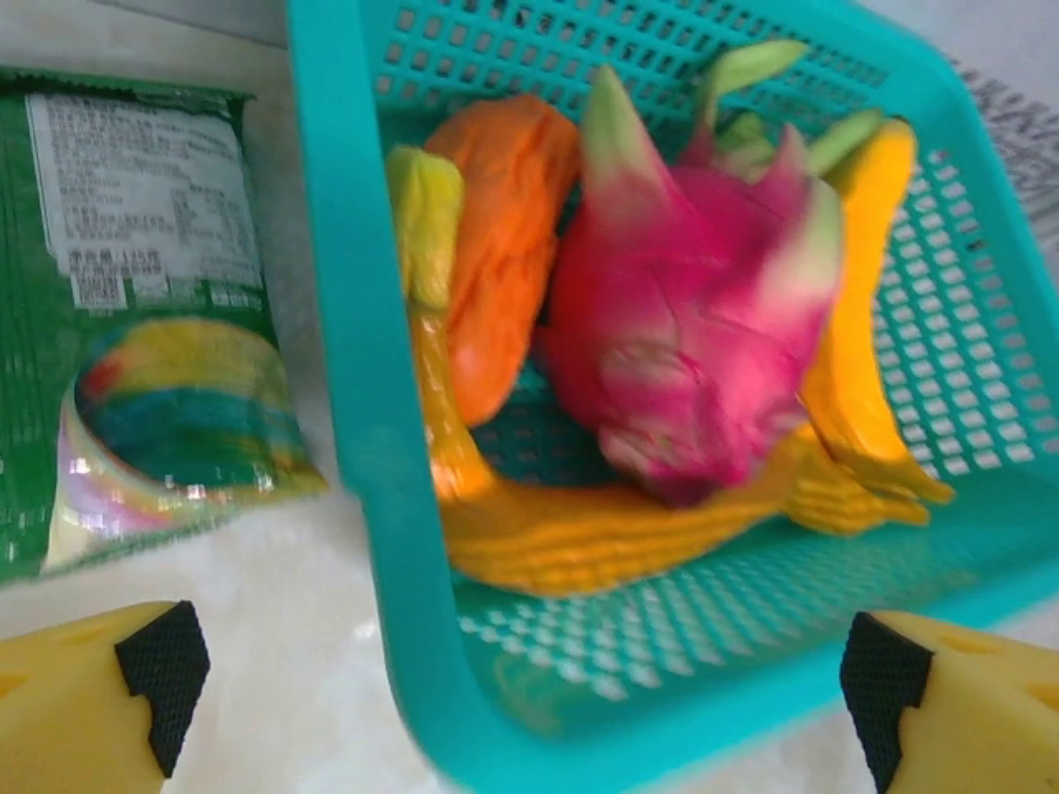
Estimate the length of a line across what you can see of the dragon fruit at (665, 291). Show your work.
Actual size ≈ 8.9 cm
Opposite edges: (555, 268), (822, 326)
Size in pixels = √((822 - 555)² + (326 - 268)²) = 273 px
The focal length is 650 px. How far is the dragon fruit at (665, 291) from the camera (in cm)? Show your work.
Depth = focal length · actual size / size in pixels = 650 · 8.9 / 273 = 21.2 cm
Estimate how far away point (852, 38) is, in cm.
29.8
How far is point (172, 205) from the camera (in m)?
0.191
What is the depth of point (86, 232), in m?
0.176
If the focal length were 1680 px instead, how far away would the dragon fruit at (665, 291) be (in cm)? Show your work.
Depth = focal length · actual size / size in pixels = 1680 · 8.9 / 273 = 54.8 cm
